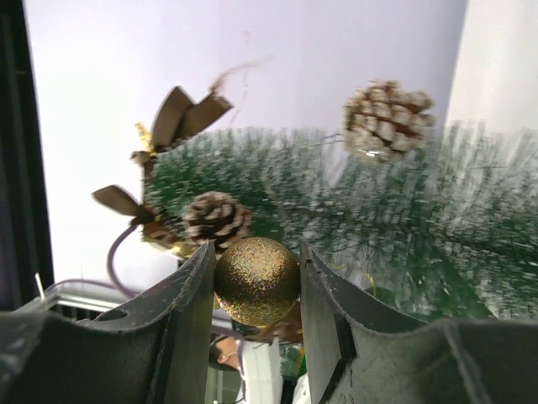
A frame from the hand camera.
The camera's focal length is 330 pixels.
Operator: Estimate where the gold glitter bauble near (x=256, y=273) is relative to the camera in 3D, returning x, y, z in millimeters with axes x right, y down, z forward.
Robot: (-5, 26, 126)
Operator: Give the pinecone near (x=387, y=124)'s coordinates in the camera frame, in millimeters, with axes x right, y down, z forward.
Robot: (58, -39, 159)
